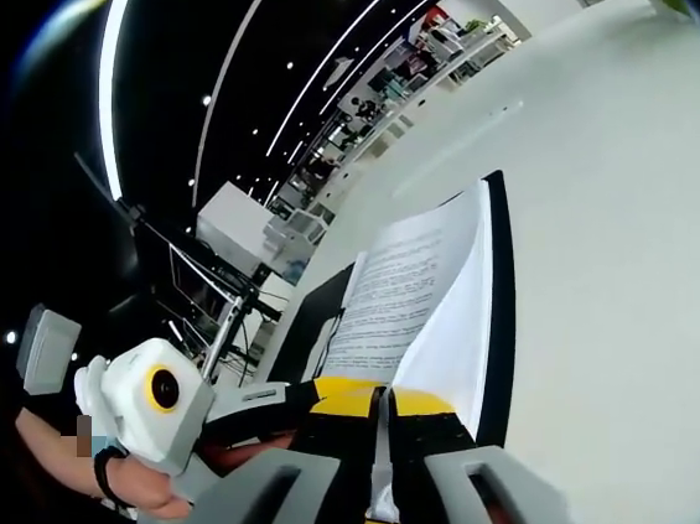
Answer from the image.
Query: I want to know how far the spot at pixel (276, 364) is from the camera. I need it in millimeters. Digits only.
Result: 468
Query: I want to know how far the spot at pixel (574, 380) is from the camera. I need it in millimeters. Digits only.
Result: 72
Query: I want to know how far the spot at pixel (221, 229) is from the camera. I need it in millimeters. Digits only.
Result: 4217
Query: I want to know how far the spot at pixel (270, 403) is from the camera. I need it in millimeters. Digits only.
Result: 152
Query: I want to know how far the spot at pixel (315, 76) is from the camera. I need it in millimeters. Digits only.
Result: 4395
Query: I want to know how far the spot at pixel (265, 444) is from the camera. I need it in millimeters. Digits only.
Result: 154
